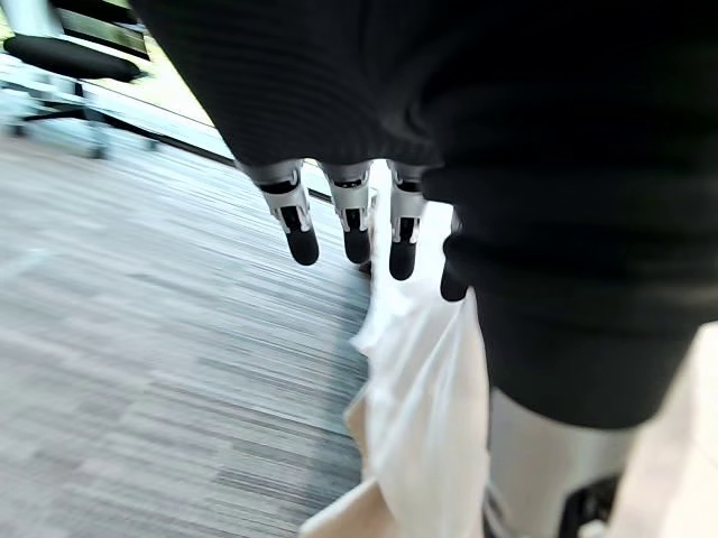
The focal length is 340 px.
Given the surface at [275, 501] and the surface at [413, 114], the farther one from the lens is the surface at [275, 501].
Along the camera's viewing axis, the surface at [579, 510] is 0.065m out.
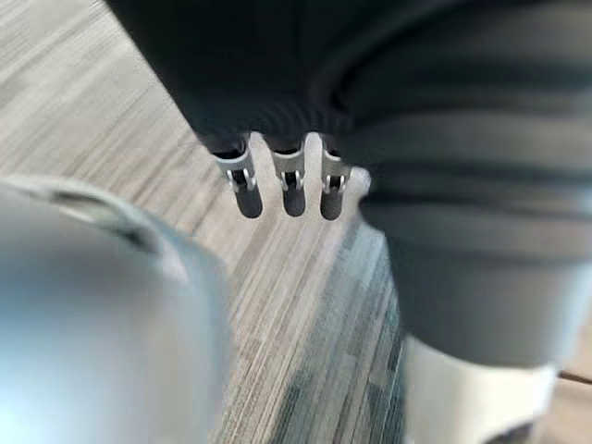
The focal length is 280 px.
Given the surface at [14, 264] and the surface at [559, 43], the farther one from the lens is the surface at [14, 264].
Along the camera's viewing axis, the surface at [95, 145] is 0.453m out.
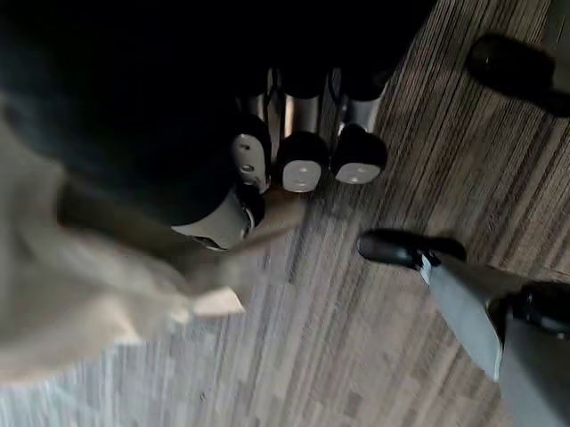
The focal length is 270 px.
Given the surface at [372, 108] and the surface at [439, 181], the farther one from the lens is the surface at [439, 181].
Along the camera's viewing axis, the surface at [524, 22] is 0.415m out.
